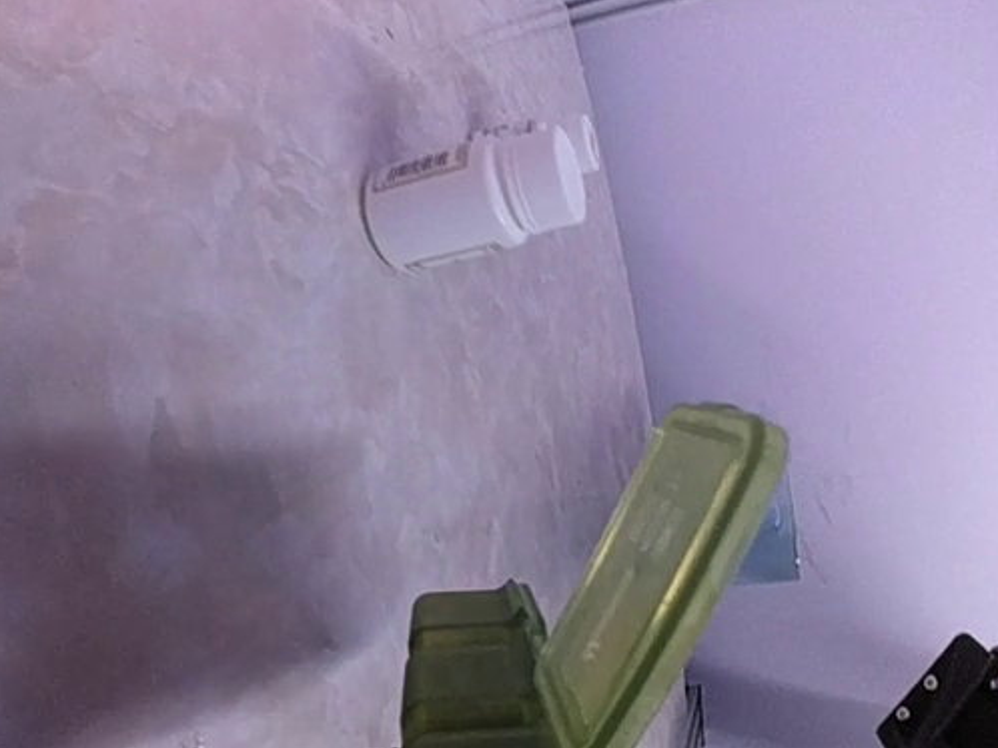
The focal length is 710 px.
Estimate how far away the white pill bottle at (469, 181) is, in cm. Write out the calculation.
Actual size ≈ 3.2 cm
Edges: (459, 144), (490, 252)
Apparent size = √((490 - 459)² + (252 - 144)²) = 112 px
Distance = focal length · actual size / apparent size = 710 · 3.2 / 112 = 20.3 cm
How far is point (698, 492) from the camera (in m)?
0.081
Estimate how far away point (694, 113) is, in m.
0.638
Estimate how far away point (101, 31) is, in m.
0.110
